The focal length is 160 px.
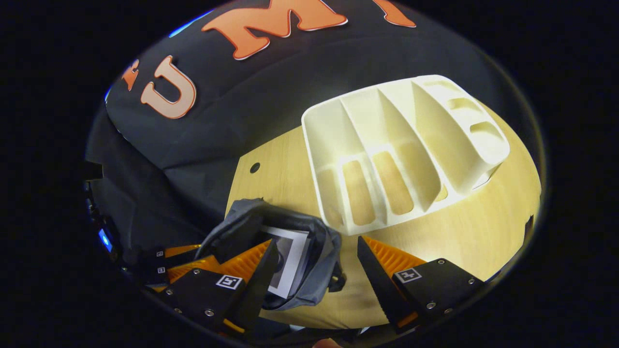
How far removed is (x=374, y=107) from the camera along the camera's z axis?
0.27 meters

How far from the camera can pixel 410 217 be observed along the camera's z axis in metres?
0.24

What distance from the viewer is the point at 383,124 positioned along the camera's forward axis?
307 millimetres

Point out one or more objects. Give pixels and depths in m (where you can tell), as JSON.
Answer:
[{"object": "white bookshelf", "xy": [396, 154], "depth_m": 0.329}, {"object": "book", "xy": [290, 261]}, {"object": "bag", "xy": [319, 241], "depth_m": 0.269}]

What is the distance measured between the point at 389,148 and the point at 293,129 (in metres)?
0.42

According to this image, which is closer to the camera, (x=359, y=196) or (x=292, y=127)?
(x=359, y=196)

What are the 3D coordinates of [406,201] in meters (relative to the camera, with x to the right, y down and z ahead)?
(0.191, 0.052, 0.263)

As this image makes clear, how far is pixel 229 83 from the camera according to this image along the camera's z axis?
0.36 meters

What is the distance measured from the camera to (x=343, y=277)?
0.766 feet

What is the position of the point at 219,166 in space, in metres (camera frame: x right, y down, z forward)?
(-0.513, -0.074, 0.765)

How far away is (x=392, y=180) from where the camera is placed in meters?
0.30

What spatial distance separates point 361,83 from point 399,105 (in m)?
0.27

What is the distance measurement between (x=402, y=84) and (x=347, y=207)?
1.047ft

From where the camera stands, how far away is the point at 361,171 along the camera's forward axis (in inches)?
13.90

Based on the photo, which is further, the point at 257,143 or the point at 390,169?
the point at 257,143

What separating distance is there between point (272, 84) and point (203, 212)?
84.9 centimetres

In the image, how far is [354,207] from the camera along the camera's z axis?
311mm

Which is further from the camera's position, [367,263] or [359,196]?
[359,196]
